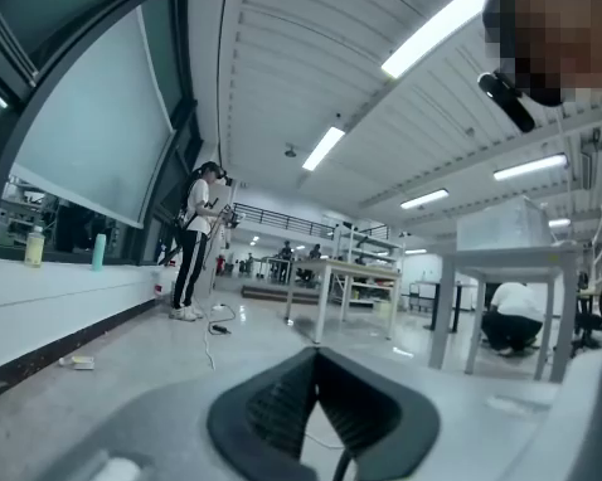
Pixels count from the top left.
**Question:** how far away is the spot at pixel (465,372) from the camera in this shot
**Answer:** about 89 centimetres

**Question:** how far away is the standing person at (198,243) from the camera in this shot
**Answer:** about 159 centimetres

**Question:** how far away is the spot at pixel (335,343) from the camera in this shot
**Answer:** about 150 centimetres

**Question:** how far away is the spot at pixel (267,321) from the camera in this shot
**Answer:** about 193 centimetres

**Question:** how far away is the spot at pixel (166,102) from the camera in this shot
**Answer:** about 162 centimetres

